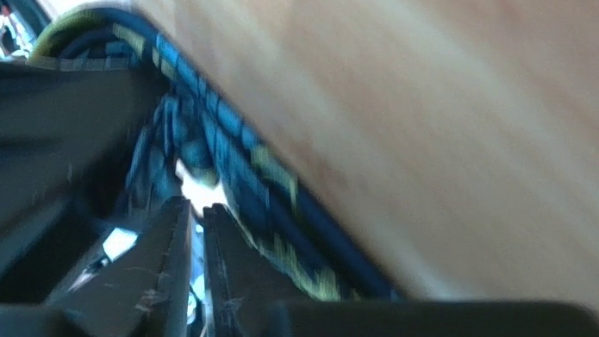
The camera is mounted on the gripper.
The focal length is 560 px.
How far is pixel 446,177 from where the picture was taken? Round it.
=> 0.08 m.
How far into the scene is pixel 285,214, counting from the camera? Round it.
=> 0.13 m.
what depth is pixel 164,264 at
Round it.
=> 0.10 m.
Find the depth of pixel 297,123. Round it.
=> 0.11 m.
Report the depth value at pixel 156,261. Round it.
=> 0.10 m.
